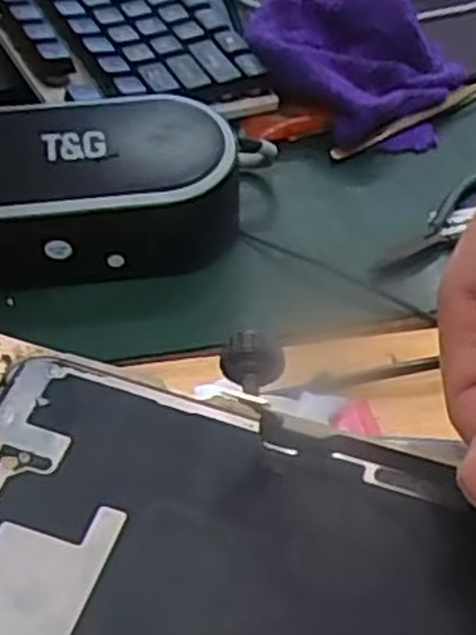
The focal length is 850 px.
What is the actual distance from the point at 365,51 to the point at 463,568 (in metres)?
0.367

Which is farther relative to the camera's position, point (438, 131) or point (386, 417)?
point (438, 131)

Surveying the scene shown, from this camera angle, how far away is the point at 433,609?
0.595 ft

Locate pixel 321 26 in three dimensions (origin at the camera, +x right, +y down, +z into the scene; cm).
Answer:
(4.9, -16.6, 50.5)

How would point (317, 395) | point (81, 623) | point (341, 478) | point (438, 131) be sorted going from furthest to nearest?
point (438, 131), point (317, 395), point (341, 478), point (81, 623)

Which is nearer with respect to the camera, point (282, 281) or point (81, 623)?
point (81, 623)

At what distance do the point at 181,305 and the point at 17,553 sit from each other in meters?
0.234

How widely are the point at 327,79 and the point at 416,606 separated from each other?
1.179 ft

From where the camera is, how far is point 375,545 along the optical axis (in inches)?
7.59

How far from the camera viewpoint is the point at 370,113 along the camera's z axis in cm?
46.9

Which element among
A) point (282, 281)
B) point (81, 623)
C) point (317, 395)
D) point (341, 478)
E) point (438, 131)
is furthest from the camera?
point (438, 131)

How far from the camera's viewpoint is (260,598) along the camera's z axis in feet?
0.602

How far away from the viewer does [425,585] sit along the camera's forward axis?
0.609 ft

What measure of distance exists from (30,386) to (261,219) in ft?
0.813

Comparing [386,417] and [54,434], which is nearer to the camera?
[54,434]

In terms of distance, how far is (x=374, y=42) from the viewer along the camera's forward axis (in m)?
0.490

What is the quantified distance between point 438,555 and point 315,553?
29 millimetres

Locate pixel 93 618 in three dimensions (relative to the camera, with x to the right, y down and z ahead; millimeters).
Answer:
(-31, 65, 180)

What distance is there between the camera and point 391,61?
49.0 cm

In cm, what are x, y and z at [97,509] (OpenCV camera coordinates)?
(-3.3, 4.5, 19.6)

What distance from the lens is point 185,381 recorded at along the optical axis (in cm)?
38.7

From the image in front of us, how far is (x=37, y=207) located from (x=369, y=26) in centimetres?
23.1

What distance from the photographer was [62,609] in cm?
18.1
